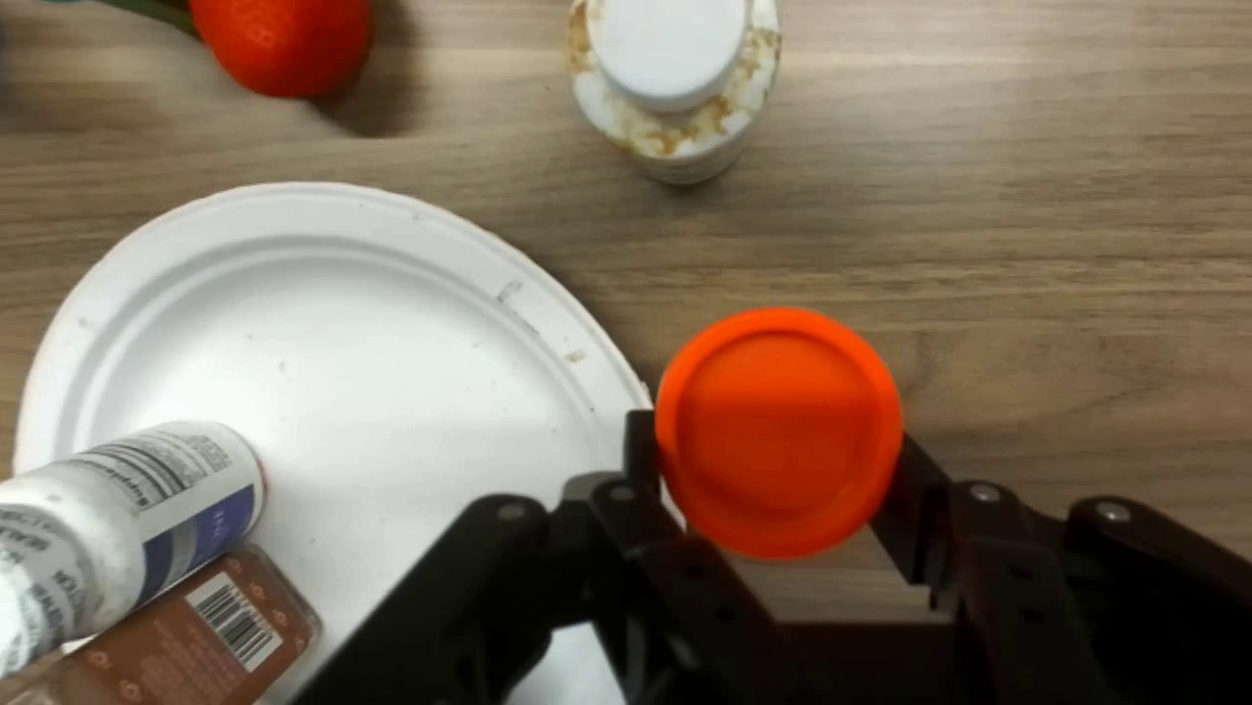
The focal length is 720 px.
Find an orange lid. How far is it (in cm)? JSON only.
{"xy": [779, 432], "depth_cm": 15.0}
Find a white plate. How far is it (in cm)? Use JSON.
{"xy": [411, 363], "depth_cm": 22.9}
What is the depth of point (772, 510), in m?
0.152
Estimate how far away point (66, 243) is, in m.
0.237
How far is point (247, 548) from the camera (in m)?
0.244
